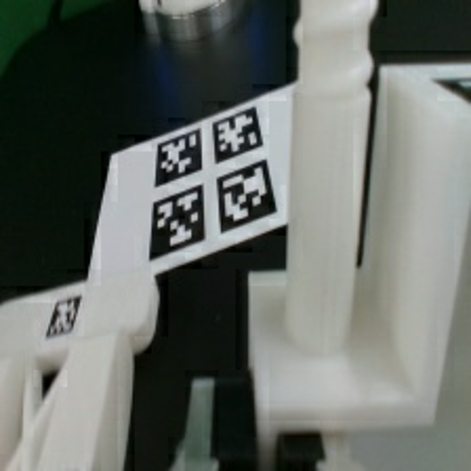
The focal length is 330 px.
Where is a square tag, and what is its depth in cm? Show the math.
Location: (247, 194)
Endpoints: (219, 204), (271, 187)
Size in pixels = √((271 - 219)² + (204 - 187)²) = 55 px
Actual size ≈ 4.6 cm
Distance from the camera = focal length · actual size / size in pixels = 330 · 4.6 / 55 = 27.6 cm
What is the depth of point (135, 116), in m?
0.406
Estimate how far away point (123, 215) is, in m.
0.312
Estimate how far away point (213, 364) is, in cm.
21.5
